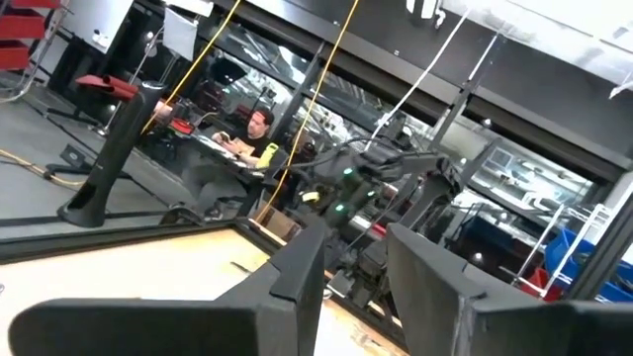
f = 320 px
**Question:** does the camera sit more than 5 centimeters from the spot at (438, 253)
Yes or no?
**Answer:** Yes.

**Question:** does the camera sit more than 700 centimeters from the spot at (77, 49)
Yes or no?
**Answer:** No.

**Question:** does the camera sit more than 500 centimeters from the spot at (324, 37)
Yes or no?
**Answer:** No.

**Question:** does the camera sit more than 230 centimeters from the spot at (94, 20)
Yes or no?
**Answer:** Yes.

**Question:** does the camera sit more than 500 centimeters from the spot at (574, 58)
Yes or no?
**Answer:** No.

**Question:** does the camera sit more than 700 centimeters from the spot at (481, 217)
Yes or no?
**Answer:** No.

